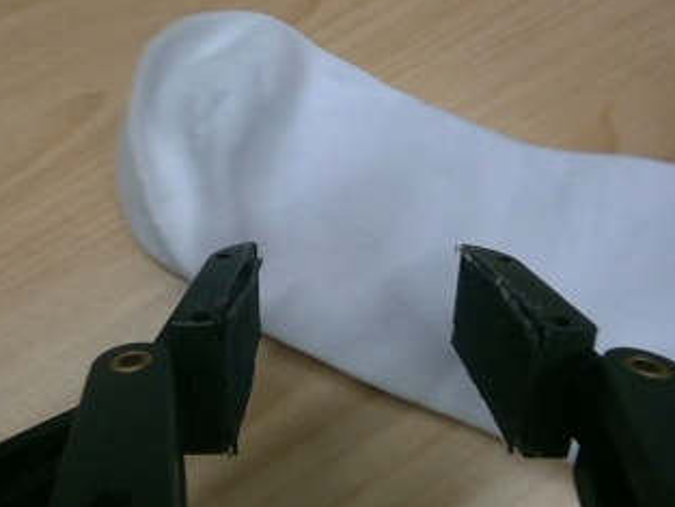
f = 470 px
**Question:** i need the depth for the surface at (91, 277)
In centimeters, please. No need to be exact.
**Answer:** 12 cm

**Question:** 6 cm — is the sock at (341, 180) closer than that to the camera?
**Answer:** no

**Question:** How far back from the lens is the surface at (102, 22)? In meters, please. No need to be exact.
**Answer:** 0.16 m

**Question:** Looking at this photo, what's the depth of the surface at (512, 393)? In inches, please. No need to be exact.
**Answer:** 3 in

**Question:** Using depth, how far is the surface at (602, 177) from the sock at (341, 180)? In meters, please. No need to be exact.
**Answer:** 0.08 m

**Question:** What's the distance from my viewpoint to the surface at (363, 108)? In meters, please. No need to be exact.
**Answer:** 0.13 m

